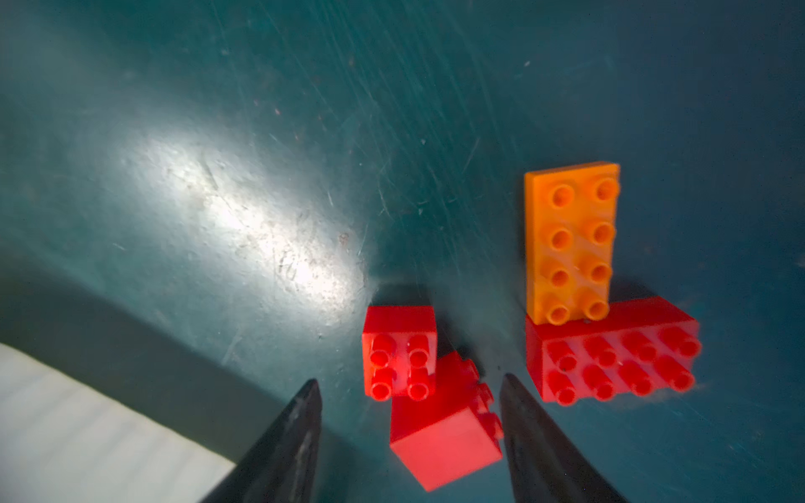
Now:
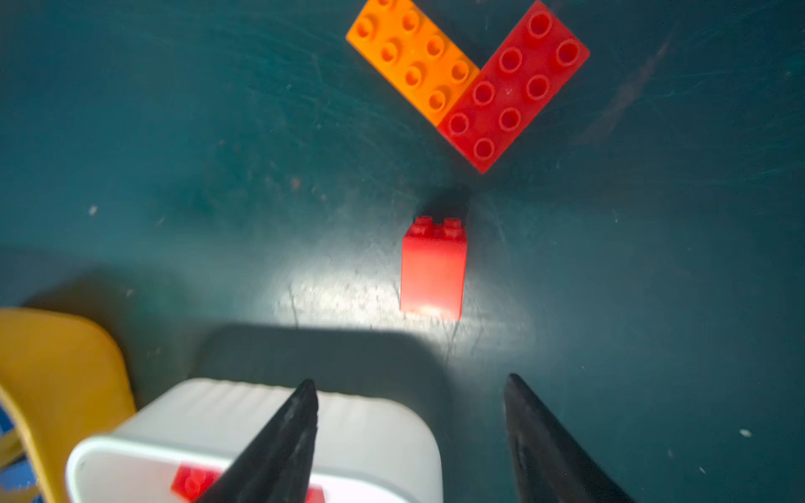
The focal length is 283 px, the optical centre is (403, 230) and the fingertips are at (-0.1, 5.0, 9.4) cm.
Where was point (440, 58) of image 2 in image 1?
[594, 286]
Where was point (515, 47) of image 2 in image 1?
[656, 348]
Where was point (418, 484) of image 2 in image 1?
out of view
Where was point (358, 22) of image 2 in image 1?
[564, 186]
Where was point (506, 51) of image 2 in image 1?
[647, 345]
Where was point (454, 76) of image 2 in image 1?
[590, 310]
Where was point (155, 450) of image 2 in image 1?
out of view
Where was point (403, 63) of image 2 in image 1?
[562, 260]
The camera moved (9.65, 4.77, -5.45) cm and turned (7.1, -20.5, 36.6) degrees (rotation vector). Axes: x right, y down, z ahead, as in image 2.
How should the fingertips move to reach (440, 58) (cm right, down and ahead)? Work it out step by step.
Match in image 1: (594, 286)
Lens distortion: small
Corrected for the turn = (594, 286) rotated by (-7.1, 20.5, -36.6) degrees = (802, 130)
Shift in x = 802 − 440 = 362 px
Pixels from centre = 802 − 403 = 399 px
Depth = (focal length × move right − pixels from centre × move ahead) ÷ shift = (283 × 9.65 − 399 × (-5.45)) ÷ 362 = (2730.95 − (-2174.55)) ÷ 362 = 4905.5 ÷ 362 = 13.6 cm
Right of the camera ≈ 1.7 cm
Down from the camera ≈ -7.8 cm
From the fingertips = (right, down, depth) − fingertips = (1.7, -7.8, 13.6) − (-0.1, 5.0, 9.4) = (1.8, -12.8, 4.2) cm
Between the fingers? no
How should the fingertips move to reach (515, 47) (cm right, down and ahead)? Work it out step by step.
Match in image 1: (656, 348)
Lens distortion: small
Corrected for the turn = (656, 348) rotated by (-7.1, 20.5, -36.6) degrees = (1017, 131)
Shift in x = 1017 − 515 = 502 px
Pixels from centre = 1017 − 403 = 614 px
Depth = (focal length × move right − pixels from centre × move ahead) ÷ shift = (283 × 9.65 − 614 × (-5.45)) ÷ 502 = (2730.95 − (-3346.3)) ÷ 502 = 6077.25 ÷ 502 = 12.1 cm
Right of the camera ≈ 4.8 cm
Down from the camera ≈ -7.3 cm
From the fingertips = (right, down, depth) − fingertips = (4.8, -7.3, 12.1) − (-0.1, 5.0, 9.4) = (4.9, -12.3, 2.7) cm
Between the fingers? no
